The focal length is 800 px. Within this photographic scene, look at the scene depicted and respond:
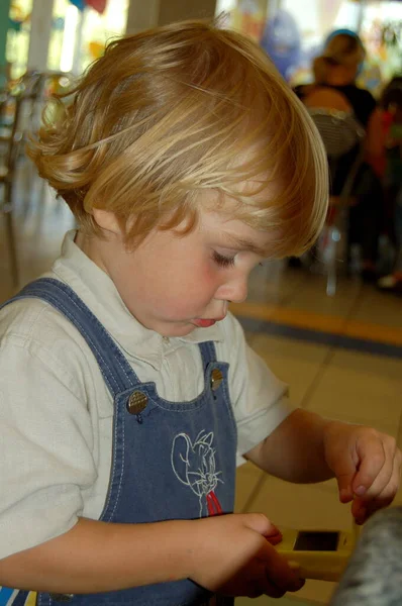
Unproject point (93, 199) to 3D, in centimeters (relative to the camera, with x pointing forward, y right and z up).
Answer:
(79, -11, 10)

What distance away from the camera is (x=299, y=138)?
789 millimetres

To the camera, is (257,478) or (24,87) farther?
(24,87)

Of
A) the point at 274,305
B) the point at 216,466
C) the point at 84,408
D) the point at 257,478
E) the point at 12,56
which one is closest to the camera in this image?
the point at 84,408

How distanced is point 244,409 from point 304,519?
0.71 m

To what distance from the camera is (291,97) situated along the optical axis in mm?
816

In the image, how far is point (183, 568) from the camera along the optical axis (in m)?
0.70

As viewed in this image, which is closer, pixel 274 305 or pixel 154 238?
pixel 154 238

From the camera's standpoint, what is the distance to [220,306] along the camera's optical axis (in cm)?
81

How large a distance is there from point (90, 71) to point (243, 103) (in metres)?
0.19

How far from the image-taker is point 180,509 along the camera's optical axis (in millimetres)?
824

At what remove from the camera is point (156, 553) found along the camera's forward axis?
0.70 metres

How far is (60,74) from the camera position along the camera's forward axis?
4.01 meters

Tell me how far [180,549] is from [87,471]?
11cm

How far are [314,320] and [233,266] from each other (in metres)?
2.54

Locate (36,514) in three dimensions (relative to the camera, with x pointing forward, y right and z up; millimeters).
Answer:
(666, -137, -177)

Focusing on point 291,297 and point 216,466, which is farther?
point 291,297

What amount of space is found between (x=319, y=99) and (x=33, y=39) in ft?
13.8

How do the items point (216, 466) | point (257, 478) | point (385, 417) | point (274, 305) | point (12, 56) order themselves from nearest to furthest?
point (216, 466)
point (257, 478)
point (385, 417)
point (274, 305)
point (12, 56)

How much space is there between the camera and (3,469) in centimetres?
67

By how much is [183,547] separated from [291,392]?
166 cm

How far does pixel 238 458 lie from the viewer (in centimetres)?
101

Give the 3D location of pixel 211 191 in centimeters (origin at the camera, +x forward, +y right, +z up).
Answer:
(75, 1, 11)
